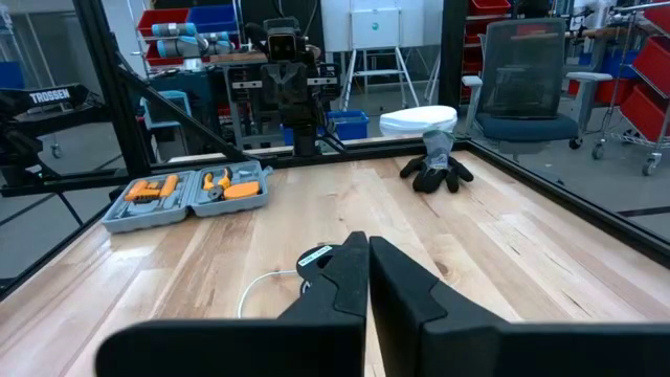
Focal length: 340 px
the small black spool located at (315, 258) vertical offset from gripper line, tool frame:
down: 13.2 cm
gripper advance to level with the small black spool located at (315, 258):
20.7 cm
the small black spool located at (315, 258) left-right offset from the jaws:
left: 3.2 cm
